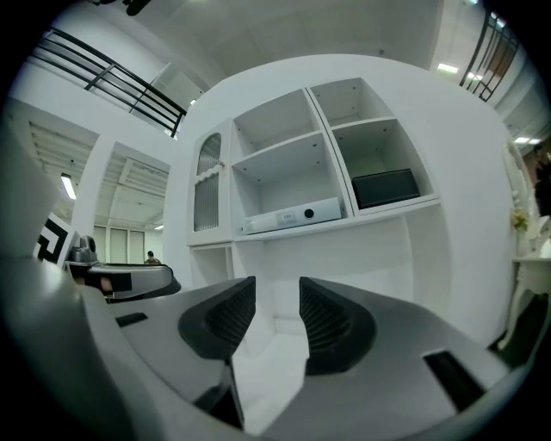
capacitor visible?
nope

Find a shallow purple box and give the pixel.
I'd need a view that shows the shallow purple box, and this one doesn't.

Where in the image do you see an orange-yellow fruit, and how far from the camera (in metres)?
I can't answer that: there isn't an orange-yellow fruit in the photo.

